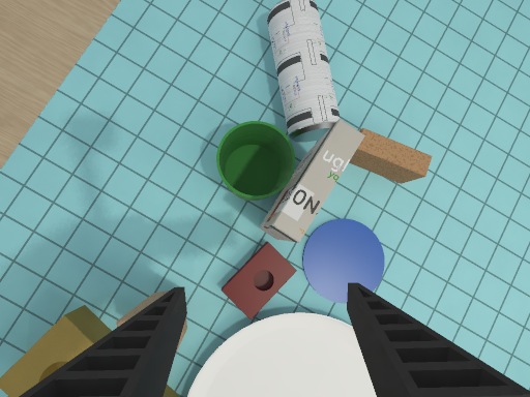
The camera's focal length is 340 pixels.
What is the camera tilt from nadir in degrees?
~8°
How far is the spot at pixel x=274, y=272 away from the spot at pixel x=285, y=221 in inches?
~4.5 in
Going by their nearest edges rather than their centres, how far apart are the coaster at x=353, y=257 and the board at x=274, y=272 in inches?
~0.4 in
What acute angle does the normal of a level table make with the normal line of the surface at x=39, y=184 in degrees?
~0°
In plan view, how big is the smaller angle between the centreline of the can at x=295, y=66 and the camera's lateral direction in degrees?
~80°
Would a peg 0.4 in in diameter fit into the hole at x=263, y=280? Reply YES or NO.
YES
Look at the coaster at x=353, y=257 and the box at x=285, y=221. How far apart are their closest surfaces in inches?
~1.1 in
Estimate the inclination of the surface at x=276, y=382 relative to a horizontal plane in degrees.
~0°
